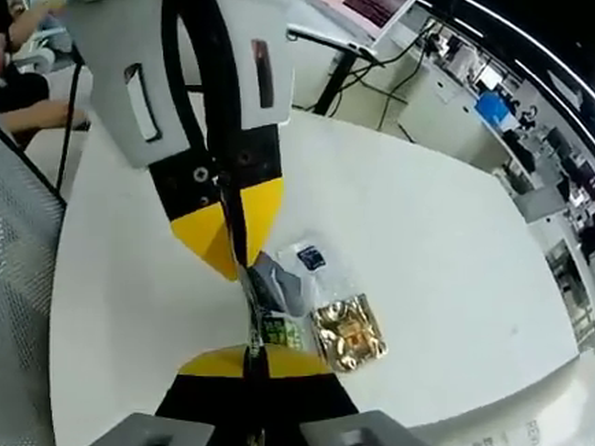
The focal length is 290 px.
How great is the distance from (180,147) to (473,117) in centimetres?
261.8

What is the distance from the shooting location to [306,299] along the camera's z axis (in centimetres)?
24.1

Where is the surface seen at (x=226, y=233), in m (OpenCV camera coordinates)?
(-0.027, 0.004, 0.110)

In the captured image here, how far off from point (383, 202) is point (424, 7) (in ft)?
17.588

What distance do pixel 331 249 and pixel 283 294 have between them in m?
0.080

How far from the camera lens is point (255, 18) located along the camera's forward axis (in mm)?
82

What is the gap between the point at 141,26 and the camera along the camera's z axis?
63mm

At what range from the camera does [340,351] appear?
223 mm

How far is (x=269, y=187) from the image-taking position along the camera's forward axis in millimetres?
115

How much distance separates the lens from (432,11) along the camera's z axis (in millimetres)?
3652

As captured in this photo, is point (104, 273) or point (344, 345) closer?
point (104, 273)

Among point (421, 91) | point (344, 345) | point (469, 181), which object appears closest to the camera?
point (344, 345)

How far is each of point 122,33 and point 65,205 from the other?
0.203 m

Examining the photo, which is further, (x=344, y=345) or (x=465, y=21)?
(x=465, y=21)

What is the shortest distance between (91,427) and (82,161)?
0.765 feet

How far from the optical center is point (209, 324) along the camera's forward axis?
192 millimetres

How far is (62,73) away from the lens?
1.726 ft

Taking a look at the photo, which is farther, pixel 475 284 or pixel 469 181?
pixel 469 181

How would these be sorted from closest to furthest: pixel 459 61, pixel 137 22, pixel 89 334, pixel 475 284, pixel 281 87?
pixel 137 22 → pixel 281 87 → pixel 89 334 → pixel 475 284 → pixel 459 61

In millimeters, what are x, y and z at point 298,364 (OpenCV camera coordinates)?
(1, 49, 93)

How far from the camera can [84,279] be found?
164mm

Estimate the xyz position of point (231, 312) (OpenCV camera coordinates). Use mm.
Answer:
(-48, 67, 205)

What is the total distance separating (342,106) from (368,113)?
323 mm
